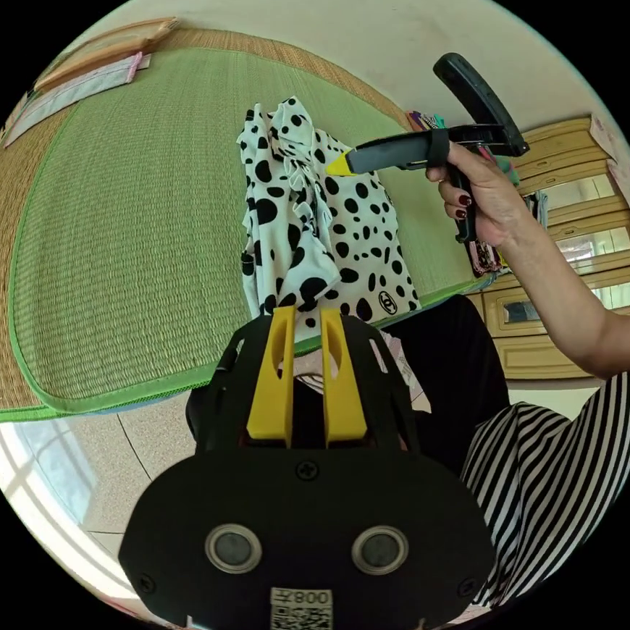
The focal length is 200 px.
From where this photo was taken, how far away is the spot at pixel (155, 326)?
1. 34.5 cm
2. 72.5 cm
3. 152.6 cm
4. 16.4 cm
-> 4. 16.4 cm
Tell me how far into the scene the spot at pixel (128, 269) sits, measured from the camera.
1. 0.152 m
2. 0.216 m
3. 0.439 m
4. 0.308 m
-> 1. 0.152 m
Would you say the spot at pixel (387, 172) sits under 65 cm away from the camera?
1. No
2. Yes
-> 2. Yes
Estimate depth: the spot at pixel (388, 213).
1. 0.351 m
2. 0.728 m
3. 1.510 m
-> 1. 0.351 m
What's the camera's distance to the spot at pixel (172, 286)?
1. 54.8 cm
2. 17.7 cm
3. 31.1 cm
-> 2. 17.7 cm
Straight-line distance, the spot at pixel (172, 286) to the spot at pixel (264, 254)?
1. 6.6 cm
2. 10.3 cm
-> 2. 10.3 cm
